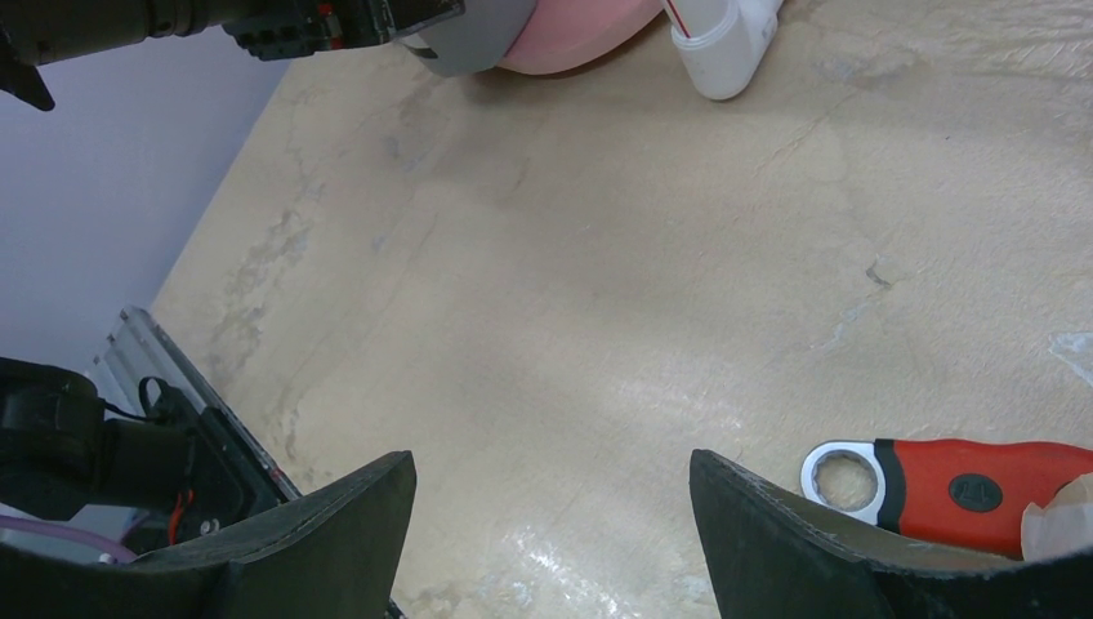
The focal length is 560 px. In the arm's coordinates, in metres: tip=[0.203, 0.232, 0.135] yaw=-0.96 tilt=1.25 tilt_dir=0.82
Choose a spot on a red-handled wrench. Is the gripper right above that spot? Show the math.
Red-handled wrench: pixel (958, 486)
Going straight down, the gripper lands at: (705, 505)
Gap right in the picture ≈ 0.093 m
Gap up in the picture ≈ -0.004 m
Picture right, in the arm's axes = (cos(yaw), sin(yaw)) = (cos(-0.96), sin(-0.96)) = (0.574, -0.819)
Picture up, in the arm's axes = (-sin(yaw), cos(yaw)) = (0.819, 0.574)
Move = gap right · picture right + gap up · picture up = 0.093 · (0.574, -0.819) + (-0.004) · (0.819, 0.574) = (0.050, -0.078) m
Target = tip + move = (0.203, 0.232) + (0.050, -0.078) = (0.253, 0.154) m
Length of the move = √(0.050² + (-0.078)²) = 0.093 m
Lined up (within 0.02 m)? 0.093 ≥ 0.02, so no
